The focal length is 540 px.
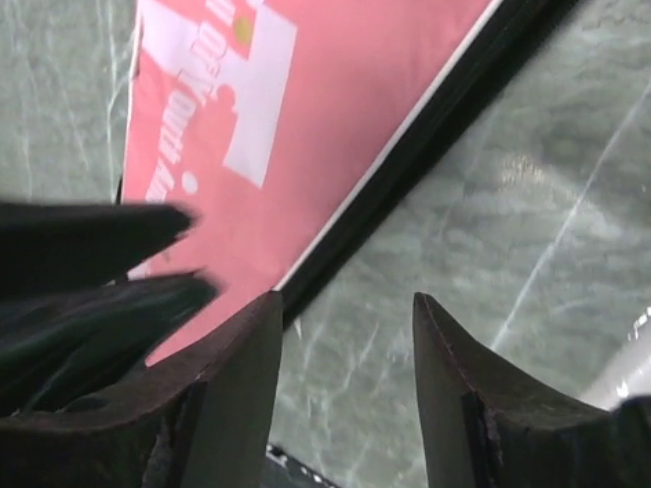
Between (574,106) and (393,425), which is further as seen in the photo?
(393,425)

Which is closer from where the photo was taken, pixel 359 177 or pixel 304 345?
pixel 359 177

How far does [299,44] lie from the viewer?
0.22 m

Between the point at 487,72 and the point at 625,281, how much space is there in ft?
0.28

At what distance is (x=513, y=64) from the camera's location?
0.18 meters

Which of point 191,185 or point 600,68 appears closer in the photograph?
point 600,68

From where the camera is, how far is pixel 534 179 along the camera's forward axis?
186 millimetres

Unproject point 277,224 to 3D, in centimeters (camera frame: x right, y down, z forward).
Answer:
(-2.3, -1.0, 26.8)

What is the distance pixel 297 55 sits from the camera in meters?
0.22

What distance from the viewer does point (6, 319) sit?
0.474 ft

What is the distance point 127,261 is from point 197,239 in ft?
0.39

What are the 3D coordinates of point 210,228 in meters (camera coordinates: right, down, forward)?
(-0.062, -0.009, 0.297)

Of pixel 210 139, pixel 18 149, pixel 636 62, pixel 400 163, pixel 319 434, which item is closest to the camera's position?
pixel 636 62

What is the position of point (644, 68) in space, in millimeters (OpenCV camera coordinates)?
(94, -52, 151)

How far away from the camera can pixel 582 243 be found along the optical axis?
0.18 meters

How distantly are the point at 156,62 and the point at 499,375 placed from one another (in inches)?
9.79

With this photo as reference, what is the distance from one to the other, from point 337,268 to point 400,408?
0.08 meters

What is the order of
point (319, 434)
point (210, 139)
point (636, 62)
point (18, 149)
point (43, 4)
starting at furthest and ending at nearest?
point (18, 149) → point (43, 4) → point (319, 434) → point (210, 139) → point (636, 62)

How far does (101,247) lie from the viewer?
0.18 metres

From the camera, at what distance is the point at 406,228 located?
0.23 m

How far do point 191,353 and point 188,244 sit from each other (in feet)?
0.72

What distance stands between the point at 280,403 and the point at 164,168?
16.2 centimetres

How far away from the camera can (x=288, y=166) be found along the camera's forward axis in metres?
0.25
